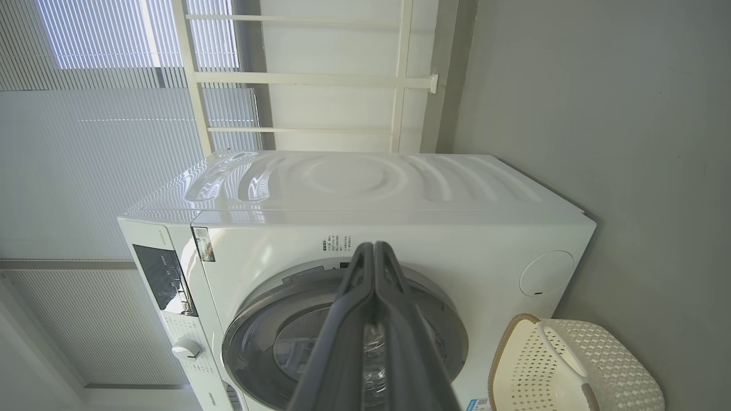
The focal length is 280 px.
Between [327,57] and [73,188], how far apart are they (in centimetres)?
132.5

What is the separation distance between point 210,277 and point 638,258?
657 millimetres

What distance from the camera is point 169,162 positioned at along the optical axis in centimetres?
123.6

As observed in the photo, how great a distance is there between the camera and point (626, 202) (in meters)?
0.426

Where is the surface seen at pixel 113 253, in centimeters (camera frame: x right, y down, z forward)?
(-129.5, 26.2, 142.3)

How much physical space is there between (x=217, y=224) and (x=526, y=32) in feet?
2.572

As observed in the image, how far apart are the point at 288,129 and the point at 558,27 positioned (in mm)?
904

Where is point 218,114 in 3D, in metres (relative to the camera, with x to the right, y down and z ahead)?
(-0.570, -0.353, 1.105)

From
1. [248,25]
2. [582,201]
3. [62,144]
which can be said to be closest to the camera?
[582,201]

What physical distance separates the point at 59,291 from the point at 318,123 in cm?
178.9

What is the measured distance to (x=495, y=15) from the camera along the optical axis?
2.576 ft

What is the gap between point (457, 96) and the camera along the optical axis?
39.07 inches

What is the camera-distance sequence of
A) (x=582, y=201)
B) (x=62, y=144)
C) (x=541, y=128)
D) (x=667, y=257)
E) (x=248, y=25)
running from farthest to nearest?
(x=62, y=144) > (x=248, y=25) > (x=541, y=128) > (x=582, y=201) > (x=667, y=257)

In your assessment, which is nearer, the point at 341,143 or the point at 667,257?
the point at 667,257

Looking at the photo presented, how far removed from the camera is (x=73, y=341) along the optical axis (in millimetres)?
1693

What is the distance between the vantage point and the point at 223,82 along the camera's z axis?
96.0cm

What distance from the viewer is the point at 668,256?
0.365 meters

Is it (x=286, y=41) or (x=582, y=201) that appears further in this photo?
(x=286, y=41)

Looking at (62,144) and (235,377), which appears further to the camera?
(62,144)

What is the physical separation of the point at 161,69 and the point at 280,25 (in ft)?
1.722

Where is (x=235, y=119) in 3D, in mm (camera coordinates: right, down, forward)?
(-509, -338, 1117)

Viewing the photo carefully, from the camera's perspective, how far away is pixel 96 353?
1745 millimetres

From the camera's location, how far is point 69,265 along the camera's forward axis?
1.430 m
